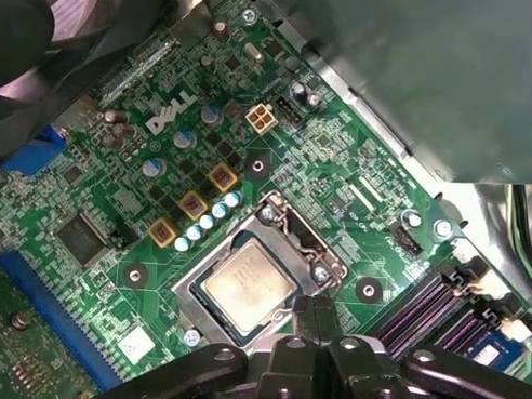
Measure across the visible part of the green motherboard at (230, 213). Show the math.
Actual size ≈ 16.1 cm
Opposite edges: (89, 340), (349, 107)
Size in pixels = √((349 - 89)² + (340 - 107)²) = 349 px
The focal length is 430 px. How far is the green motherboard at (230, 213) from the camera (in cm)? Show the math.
Distance from the camera = focal length × actual size / size in pixels = 430 × 16.1 / 349 = 19.8 cm
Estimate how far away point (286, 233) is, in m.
0.19
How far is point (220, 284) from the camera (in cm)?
18.9
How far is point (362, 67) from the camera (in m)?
0.17
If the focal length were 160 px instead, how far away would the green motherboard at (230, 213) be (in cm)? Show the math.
Distance from the camera = focal length × actual size / size in pixels = 160 × 16.1 / 349 = 7.4 cm
